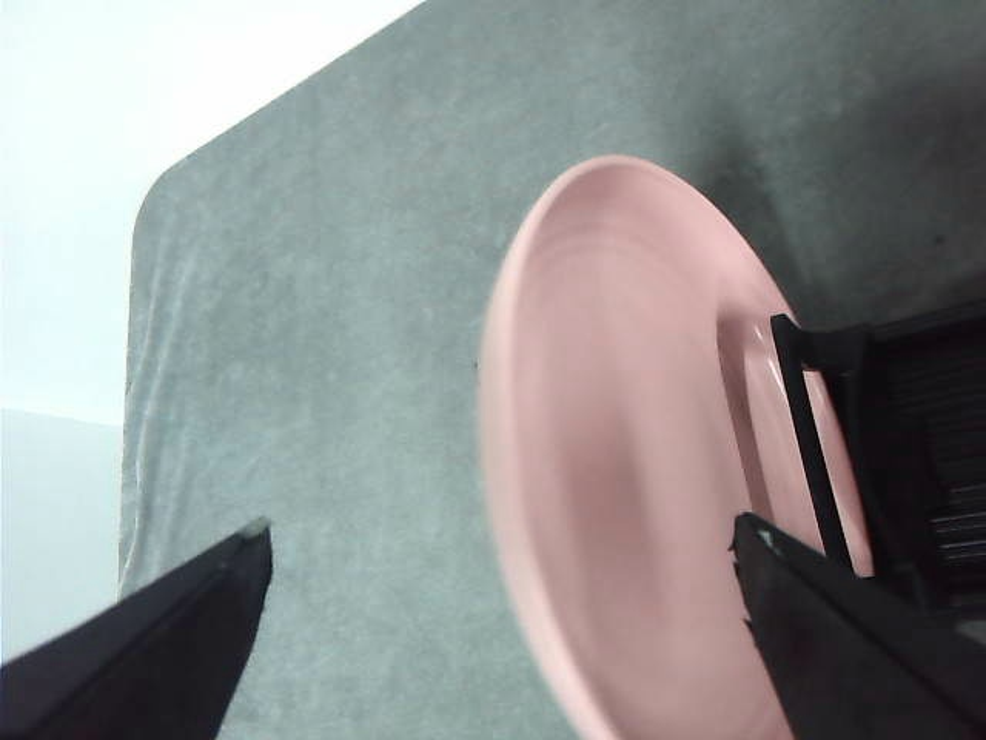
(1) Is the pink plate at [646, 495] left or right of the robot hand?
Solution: Right
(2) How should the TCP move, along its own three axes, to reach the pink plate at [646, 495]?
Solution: Right by 1.7 in, then down by 1.8 in, then forward by 3.6 in
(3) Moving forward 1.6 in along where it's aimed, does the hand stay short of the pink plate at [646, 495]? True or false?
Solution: True
